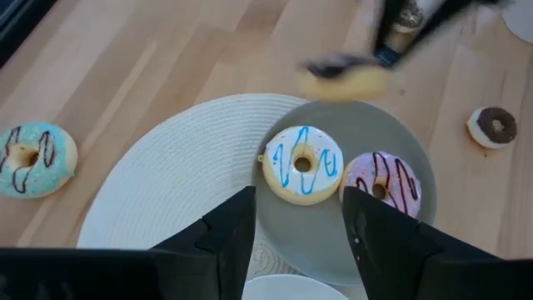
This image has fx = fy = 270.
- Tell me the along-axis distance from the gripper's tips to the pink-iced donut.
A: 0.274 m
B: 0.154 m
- B: 0.154 m
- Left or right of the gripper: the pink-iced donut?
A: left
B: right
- B: right
